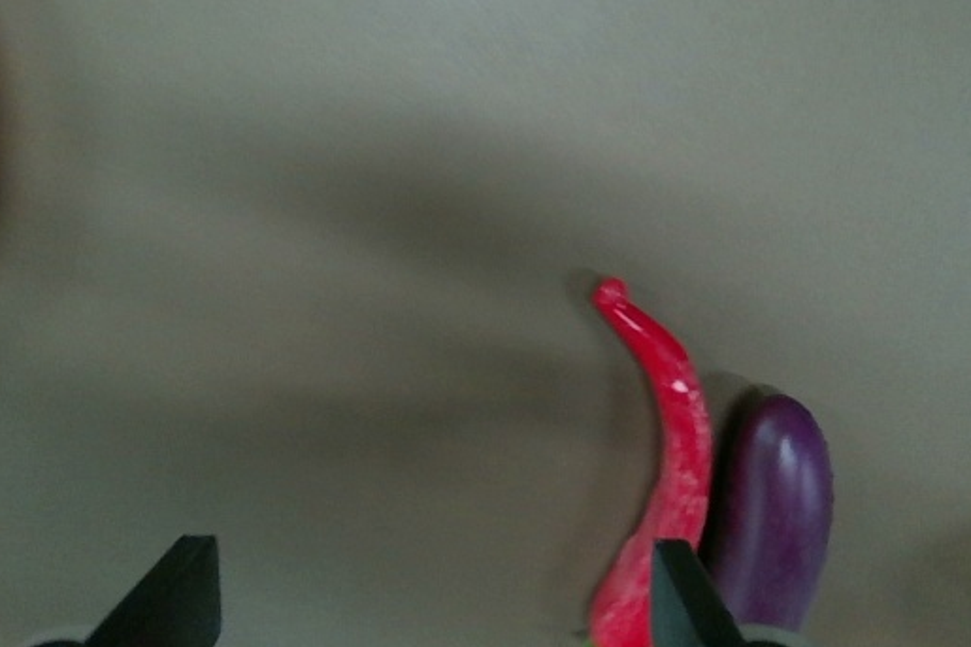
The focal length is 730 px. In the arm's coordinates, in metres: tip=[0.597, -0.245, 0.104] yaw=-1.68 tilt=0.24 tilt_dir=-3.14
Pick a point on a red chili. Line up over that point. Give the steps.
Red chili: at (621, 642)
Spot straight below the gripper: (446, 345)
Error right in the picture ≈ 0.067 m
Error up in the picture ≈ -0.120 m
Picture right, in the arm's axes = (cos(yaw), sin(yaw)) = (cos(-1.68), sin(-1.68)) = (-0.109, -0.994)
Picture up, in the arm's axes = (-sin(yaw), cos(yaw)) = (0.994, -0.109)
Move = error right · picture right + error up · picture up = 0.067 · (-0.109, -0.994) + (-0.120) · (0.994, -0.109) = (-0.127, -0.054) m
New position = tip + move = (0.597, -0.245) + (-0.127, -0.054) = (0.470, -0.299) m
Length of the move = √((-0.127)² + (-0.054)²) = 0.138 m
Lined up already (within 0.02 m)? 0.138 ≥ 0.02, so no
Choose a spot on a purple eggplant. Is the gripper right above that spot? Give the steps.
Purple eggplant: at (768, 544)
Spot straight below the gripper: (446, 345)
Error right in the picture ≈ 0.120 m
Error up in the picture ≈ -0.074 m
Picture right, in the arm's axes = (cos(yaw), sin(yaw)) = (cos(-1.68), sin(-1.68)) = (-0.109, -0.994)
Picture up, in the arm's axes = (-sin(yaw), cos(yaw)) = (0.994, -0.109)
Move = error right · picture right + error up · picture up = 0.120 · (-0.109, -0.994) + (-0.074) · (0.994, -0.109) = (-0.087, -0.111) m
New position = tip + move = (0.597, -0.245) + (-0.087, -0.111) = (0.510, -0.356) m
Length of the move = √((-0.087)² + (-0.111)²) = 0.141 m
Lined up (within 0.02 m)? 0.141 ≥ 0.02, so no
